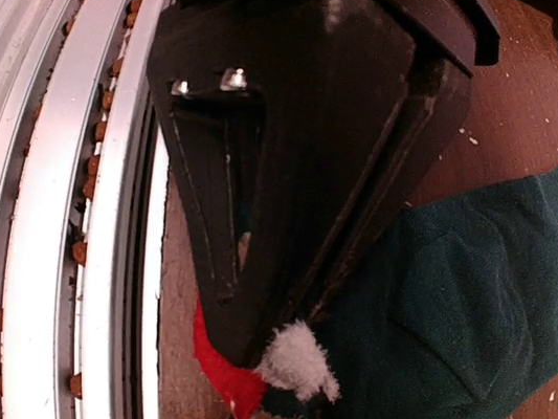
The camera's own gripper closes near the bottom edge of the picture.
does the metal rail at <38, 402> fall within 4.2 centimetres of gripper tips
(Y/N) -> N
